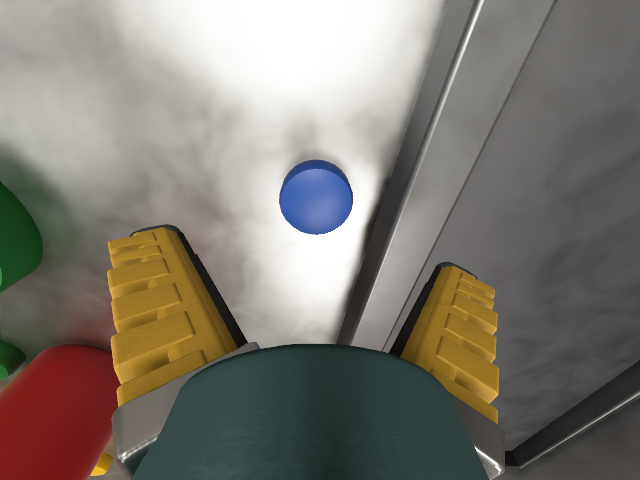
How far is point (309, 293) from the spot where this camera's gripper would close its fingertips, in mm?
158

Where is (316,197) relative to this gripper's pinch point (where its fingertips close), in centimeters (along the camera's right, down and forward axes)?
(0.1, -4.7, 6.9)

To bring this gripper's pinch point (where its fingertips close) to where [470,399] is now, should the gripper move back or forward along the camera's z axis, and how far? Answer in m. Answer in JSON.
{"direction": "back", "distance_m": 0.059}

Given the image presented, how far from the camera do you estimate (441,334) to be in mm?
75

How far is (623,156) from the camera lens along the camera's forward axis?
0.18 meters

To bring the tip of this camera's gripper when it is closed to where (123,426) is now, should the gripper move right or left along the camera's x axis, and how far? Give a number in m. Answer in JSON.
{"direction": "left", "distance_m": 0.030}

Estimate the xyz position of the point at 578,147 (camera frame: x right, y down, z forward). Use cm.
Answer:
(18.6, -6.7, 17.6)

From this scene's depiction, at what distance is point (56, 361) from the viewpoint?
0.28m

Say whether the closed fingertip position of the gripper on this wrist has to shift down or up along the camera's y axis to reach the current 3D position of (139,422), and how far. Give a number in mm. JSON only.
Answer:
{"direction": "down", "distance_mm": 17}

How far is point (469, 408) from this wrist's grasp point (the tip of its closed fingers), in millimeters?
76

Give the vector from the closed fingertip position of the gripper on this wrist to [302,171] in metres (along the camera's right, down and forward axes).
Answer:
(-0.009, -0.065, 0.062)

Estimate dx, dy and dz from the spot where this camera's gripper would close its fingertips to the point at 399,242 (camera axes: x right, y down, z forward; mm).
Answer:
(64, -13, 67)

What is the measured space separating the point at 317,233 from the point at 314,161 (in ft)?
0.19

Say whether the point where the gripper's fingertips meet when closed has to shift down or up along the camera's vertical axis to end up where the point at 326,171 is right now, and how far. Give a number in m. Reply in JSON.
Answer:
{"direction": "up", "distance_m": 0.065}

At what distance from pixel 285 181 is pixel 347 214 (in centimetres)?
5.5

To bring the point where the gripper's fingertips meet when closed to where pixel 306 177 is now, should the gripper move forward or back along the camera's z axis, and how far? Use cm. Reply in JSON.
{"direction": "forward", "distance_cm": 6.3}

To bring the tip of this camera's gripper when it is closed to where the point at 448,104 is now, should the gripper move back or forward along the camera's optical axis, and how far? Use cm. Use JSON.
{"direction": "forward", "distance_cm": 2.0}

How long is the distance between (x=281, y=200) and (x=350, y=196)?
5.4 centimetres

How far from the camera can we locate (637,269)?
238 mm

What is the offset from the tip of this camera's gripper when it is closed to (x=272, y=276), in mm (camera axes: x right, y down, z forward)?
(-46, 23, 138)
